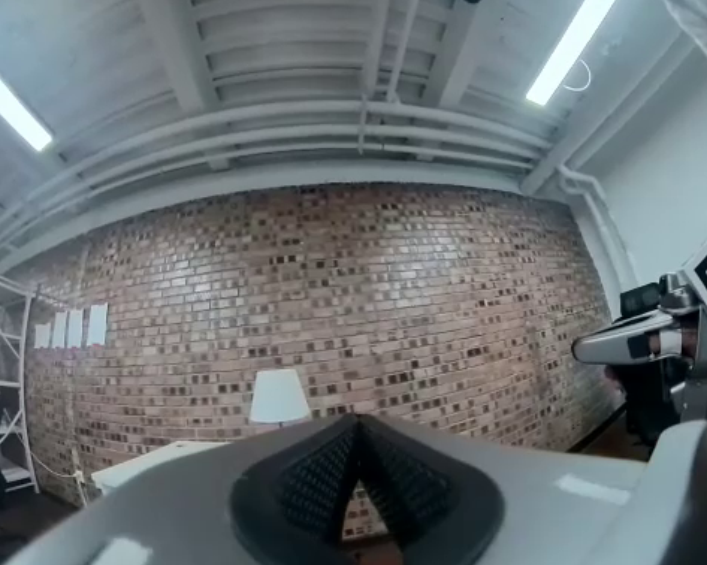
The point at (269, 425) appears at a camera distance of 40 inches.
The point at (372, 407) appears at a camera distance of 43 inches.
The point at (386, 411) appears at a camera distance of 43 inches.
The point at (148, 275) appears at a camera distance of 48 inches.
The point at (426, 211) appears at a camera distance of 64 inches.
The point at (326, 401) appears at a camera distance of 43 inches.
